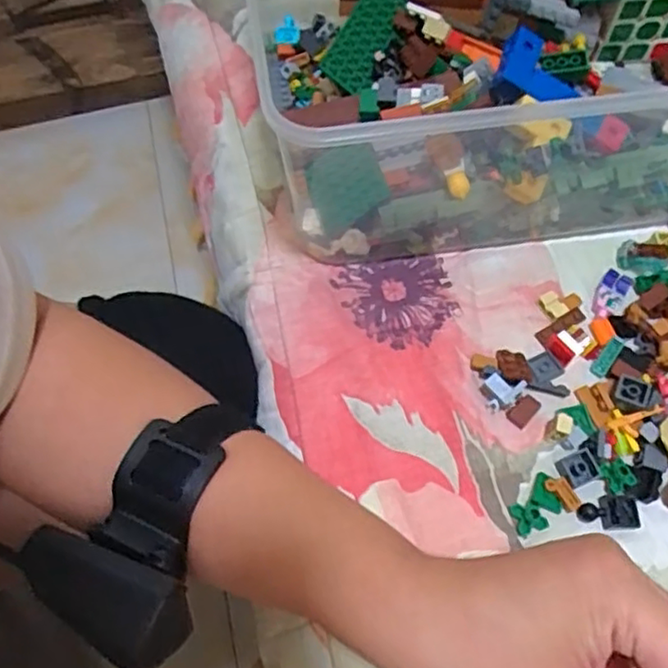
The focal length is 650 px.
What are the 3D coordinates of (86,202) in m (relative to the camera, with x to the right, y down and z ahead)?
(-0.391, -0.208, 1.049)

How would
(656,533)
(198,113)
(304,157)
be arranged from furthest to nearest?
(198,113), (304,157), (656,533)

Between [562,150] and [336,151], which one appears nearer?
[562,150]

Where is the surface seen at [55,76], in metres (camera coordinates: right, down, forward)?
(-0.434, -0.402, 1.041)

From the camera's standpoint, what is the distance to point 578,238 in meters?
0.399

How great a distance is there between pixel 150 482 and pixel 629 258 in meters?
0.298

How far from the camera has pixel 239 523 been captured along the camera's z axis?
25.7 cm

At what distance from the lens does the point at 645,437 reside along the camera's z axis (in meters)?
0.327

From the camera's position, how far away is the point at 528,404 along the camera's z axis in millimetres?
344

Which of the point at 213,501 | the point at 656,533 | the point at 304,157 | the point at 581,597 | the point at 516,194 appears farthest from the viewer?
the point at 304,157

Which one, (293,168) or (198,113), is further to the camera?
(198,113)

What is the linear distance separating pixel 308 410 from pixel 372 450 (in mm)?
41

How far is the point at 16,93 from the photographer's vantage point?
1043mm

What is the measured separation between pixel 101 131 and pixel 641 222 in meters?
0.969

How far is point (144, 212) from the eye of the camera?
1.011m

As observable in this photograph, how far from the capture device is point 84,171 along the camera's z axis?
3.528 feet

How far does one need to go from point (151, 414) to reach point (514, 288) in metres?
0.219

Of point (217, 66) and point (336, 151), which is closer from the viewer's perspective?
point (336, 151)

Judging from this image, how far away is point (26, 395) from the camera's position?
0.279 metres

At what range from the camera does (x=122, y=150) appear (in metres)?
1.111

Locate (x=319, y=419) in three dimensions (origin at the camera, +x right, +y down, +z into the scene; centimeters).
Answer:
(-0.8, 4.6, 34.8)

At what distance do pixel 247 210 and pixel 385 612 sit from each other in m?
0.273

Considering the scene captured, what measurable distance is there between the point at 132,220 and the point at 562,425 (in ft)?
2.758
